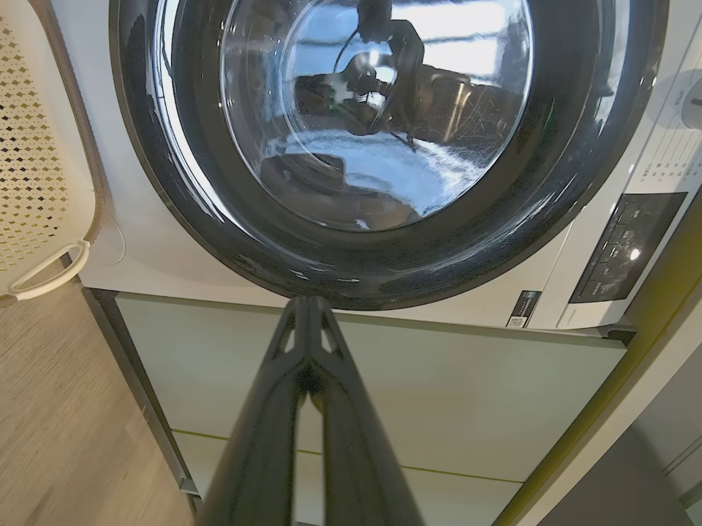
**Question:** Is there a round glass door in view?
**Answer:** Yes, there is a round glass door with a dark rim.

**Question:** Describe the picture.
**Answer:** A dark gripper points toward the round glass door of a white front-loading washer or dryer, with a cream perforated basket to one side and a wood-look floor.

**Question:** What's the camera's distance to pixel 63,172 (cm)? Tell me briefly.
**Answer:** Depth: 39.1 cm.

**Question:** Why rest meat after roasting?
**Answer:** To keep it juicy

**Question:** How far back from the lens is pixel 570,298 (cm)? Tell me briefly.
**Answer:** Estimated at 47.5 cm.

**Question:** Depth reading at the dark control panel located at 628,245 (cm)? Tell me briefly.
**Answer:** About 43.3 cm.

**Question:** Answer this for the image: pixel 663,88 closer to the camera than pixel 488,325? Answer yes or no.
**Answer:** Yes

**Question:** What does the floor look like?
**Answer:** Light brown wood

